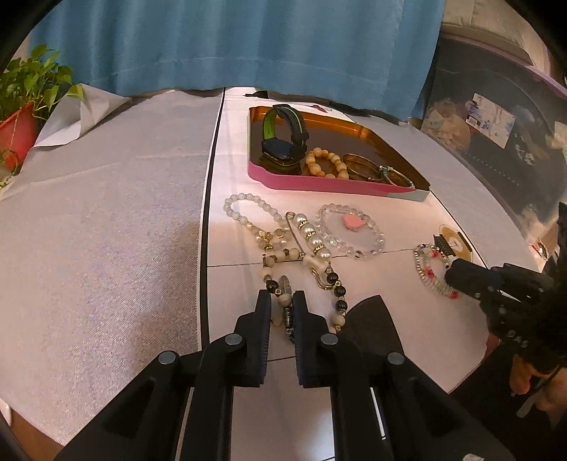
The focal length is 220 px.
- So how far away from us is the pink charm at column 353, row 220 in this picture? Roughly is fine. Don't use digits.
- one hundred ninety-three millimetres
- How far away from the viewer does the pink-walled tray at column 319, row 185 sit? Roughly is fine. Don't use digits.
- two hundred thirteen millimetres
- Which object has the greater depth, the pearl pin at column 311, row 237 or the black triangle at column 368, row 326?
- the pearl pin
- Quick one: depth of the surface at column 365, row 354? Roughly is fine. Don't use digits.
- seventy-three millimetres
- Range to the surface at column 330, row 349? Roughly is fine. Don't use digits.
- seventy-two millimetres
